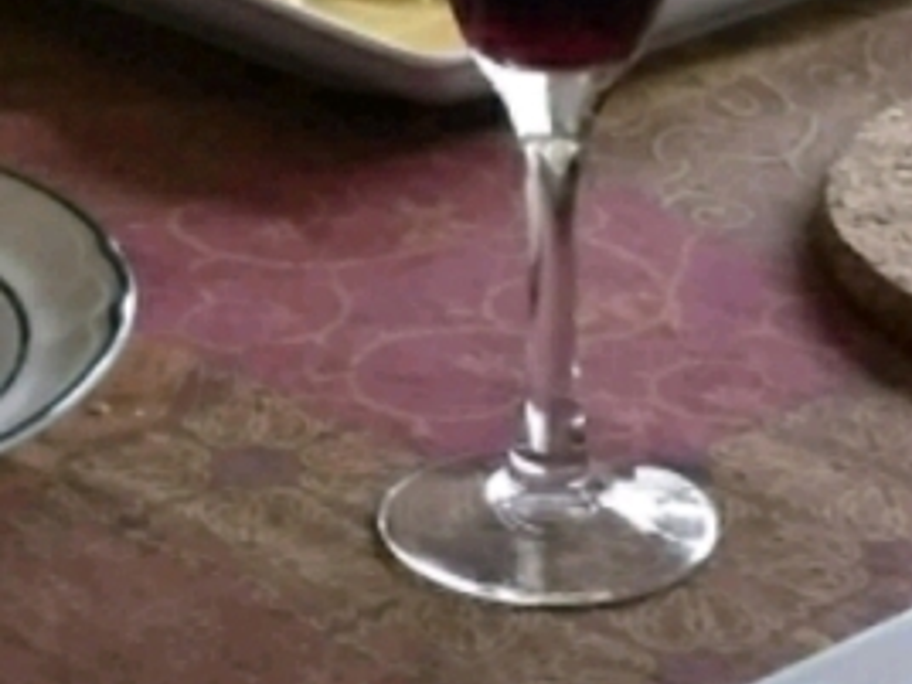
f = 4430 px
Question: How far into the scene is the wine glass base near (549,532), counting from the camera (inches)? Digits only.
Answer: 32.0

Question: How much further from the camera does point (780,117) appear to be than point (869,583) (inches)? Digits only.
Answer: 7.5

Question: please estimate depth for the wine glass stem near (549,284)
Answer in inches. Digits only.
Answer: 31.7

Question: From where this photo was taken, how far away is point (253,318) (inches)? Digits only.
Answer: 35.0

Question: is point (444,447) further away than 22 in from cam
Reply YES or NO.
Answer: YES

